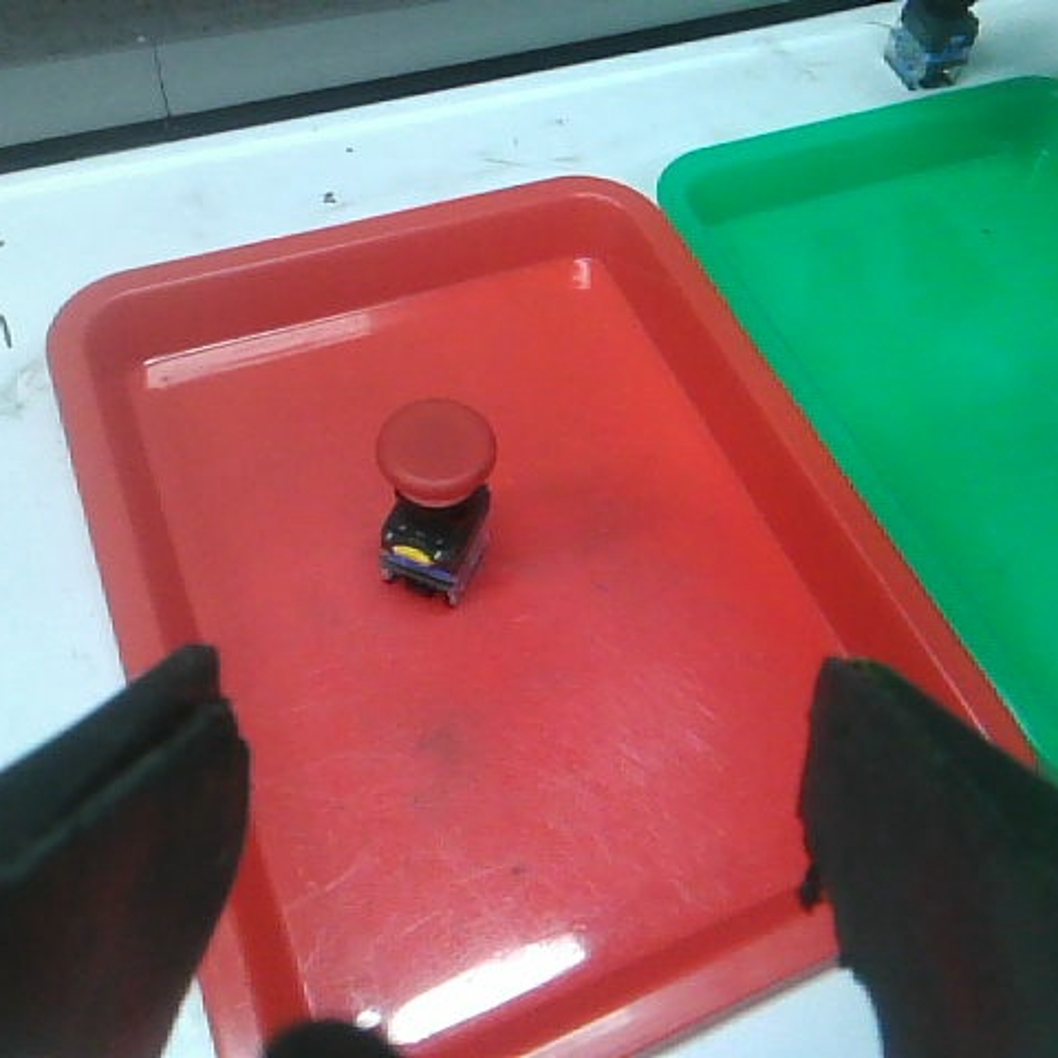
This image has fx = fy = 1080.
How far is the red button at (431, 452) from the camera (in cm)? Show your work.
Real span: about 3.7 cm
Edge pixels: (378, 452), (494, 452)
Apparent span = 494 - 378 = 116 px
Depth = focal length * real span / apparent span = 1080 * 3.7 / 116 = 34.4 cm
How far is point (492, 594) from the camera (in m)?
0.397
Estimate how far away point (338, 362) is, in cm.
45.5
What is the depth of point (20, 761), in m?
0.082
